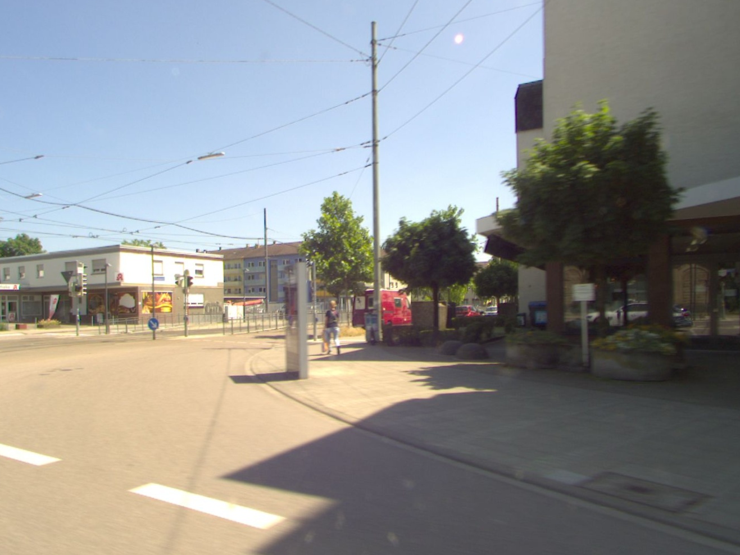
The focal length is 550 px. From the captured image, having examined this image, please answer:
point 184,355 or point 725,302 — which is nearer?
point 725,302

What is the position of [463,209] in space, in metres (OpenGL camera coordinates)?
(7.10, 5.06, -44.20)

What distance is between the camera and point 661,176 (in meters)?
10.0

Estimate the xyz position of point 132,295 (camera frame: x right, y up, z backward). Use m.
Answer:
(-22.51, -1.57, -50.13)

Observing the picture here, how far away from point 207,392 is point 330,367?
3.91 metres

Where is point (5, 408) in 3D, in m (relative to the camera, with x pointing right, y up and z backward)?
(-5.78, -1.99, -8.13)

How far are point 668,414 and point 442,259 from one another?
11.9 meters

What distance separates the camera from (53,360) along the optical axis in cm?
1578

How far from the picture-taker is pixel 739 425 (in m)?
6.72

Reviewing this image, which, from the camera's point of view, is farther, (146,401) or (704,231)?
(704,231)

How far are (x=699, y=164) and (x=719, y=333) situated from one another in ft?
13.2

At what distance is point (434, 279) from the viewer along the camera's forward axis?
18.8 m

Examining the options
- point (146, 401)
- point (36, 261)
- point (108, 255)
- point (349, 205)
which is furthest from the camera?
point (36, 261)

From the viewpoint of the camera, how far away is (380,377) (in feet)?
36.4

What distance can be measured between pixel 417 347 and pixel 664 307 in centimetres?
691

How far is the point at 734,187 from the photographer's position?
11929mm

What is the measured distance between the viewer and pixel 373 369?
1233 centimetres

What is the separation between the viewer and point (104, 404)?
8467mm

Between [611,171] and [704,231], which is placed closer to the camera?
[611,171]

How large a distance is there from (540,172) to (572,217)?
1000 millimetres

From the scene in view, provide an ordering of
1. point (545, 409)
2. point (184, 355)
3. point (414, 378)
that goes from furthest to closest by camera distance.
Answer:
point (184, 355) → point (414, 378) → point (545, 409)

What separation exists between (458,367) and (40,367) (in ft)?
36.5

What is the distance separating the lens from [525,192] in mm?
12018
